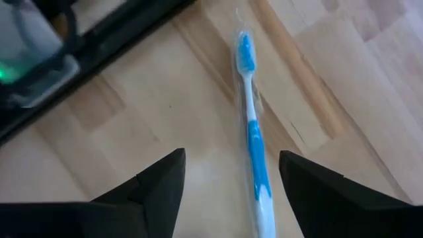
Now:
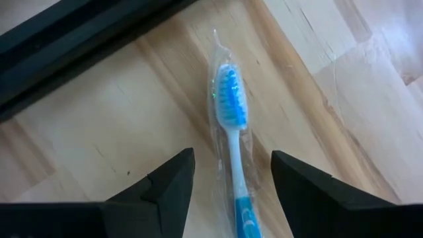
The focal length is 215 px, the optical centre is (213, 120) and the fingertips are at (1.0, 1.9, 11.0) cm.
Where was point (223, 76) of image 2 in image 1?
[241, 38]
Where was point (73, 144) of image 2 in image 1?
[136, 89]
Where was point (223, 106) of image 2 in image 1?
[241, 59]
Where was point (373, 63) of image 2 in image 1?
[339, 26]
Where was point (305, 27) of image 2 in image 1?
[287, 2]
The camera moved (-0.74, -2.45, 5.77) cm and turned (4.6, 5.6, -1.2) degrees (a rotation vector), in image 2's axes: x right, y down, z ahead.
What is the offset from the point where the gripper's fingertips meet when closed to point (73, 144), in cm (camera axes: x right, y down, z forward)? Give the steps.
Same point in image 1: (136, 89)
Lens distortion: small
With the camera's turn undone = (136, 89) rotated by (-4.6, -5.6, 1.2) degrees = (113, 104)
Disparity in x = 113 - 73 = 40 px
Pixels from centre = 113 - 213 = -100 px
Depth = (focal length * move right - pixels from centre * move ahead) / disparity = (215 * (-0.74) - (-100) * 5.77) / 40 = (-159.1 - (-577)) / 40 = 417.9 / 40 = 10.4 cm
Right of the camera = (x - centre x) * depth / focal length = (73 - 213) * 10.4 / 215 = -6.8 cm
Down from the camera = (y - centre y) * depth / focal length = (144 - 120) * 10.4 / 215 = 1.2 cm
Offset = (right, down, depth) - fingertips = (-6.8, 1.2, 10.4) - (1.0, 1.9, 11.0) = (-7.8, -0.7, -0.6) cm
Between the fingers? no
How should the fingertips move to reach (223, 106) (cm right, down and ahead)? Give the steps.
Same point in image 1: (241, 59)
Lens distortion: small
With the camera's turn undone = (241, 59) rotated by (-4.6, -5.6, 1.2) degrees = (221, 78)
Disparity in y = 78 - 106 = -28 px
Pixels from centre = 78 - 120 = -42 px
Depth = (focal length * move down - pixels from centre * move ahead) / disparity = (215 * (-2.45) - (-42) * 5.77) / (-28) = (-526.75 - (-242.34)) / (-28) = -284.41 / (-28) = 10.2 cm
Right of the camera = (x - centre x) * depth / focal length = (223 - 213) * 10.2 / 215 = 0.5 cm
Down from the camera = (y - centre y) * depth / focal length = (106 - 120) * 10.2 / 215 = -0.7 cm
Offset = (right, down, depth) - fingertips = (0.5, -0.7, 10.2) - (1.0, 1.9, 11.0) = (-0.5, -2.6, -0.8) cm
Between the fingers? no
